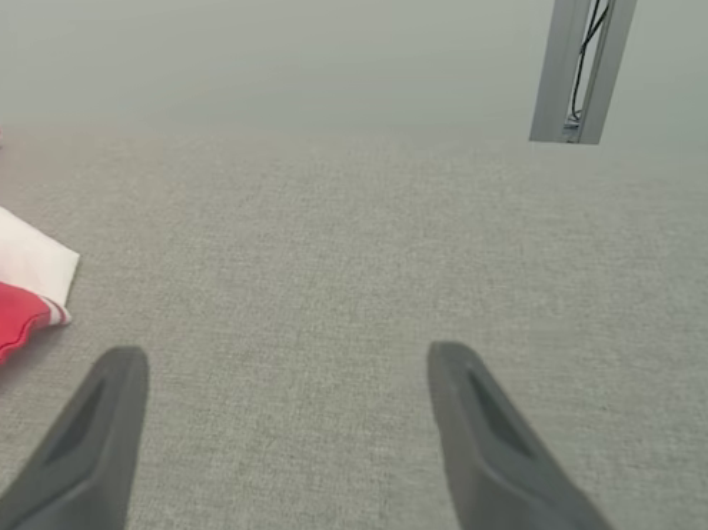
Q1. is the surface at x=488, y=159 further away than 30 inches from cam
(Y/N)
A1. N

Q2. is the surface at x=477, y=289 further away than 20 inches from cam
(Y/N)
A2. N

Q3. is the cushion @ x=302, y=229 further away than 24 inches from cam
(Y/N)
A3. N

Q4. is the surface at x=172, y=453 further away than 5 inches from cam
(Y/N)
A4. Y

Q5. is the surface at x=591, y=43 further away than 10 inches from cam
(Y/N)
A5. Y

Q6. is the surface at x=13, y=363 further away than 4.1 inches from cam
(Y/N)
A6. Y

